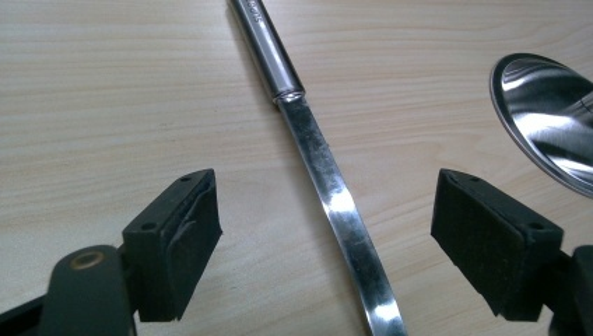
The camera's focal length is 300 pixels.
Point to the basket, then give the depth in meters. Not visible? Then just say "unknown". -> unknown
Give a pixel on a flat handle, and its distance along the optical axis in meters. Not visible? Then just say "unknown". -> (329, 189), 0.16 m
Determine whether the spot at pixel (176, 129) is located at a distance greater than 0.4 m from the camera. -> No.
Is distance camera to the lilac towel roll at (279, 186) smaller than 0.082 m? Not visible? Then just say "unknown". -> unknown
